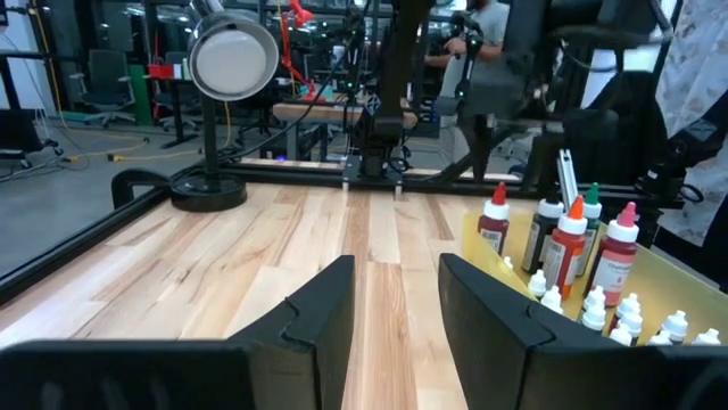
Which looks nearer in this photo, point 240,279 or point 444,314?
point 444,314

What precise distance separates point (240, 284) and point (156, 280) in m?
0.09

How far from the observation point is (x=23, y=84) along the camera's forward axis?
10.959 ft

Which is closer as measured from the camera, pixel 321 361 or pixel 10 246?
pixel 321 361

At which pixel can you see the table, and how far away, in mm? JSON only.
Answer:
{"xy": [284, 256], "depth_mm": 483}

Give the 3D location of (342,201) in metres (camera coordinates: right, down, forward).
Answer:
(-0.045, -0.014, 0.689)

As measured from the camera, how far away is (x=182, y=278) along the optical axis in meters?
0.42

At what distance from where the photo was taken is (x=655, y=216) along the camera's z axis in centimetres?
78.4

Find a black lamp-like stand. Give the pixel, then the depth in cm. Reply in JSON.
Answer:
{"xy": [229, 68], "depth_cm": 51.6}

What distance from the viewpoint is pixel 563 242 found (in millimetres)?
409

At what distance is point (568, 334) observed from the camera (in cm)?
6.2

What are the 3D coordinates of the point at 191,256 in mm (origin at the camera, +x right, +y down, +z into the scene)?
(-224, 62, 468)

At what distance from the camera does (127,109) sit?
3.86 metres

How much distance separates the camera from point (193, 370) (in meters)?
0.04

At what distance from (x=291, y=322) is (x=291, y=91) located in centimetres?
220.1

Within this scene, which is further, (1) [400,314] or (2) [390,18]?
(2) [390,18]

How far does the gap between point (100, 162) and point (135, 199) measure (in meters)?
3.37

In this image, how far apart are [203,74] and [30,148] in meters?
3.49

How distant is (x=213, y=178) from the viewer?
668mm
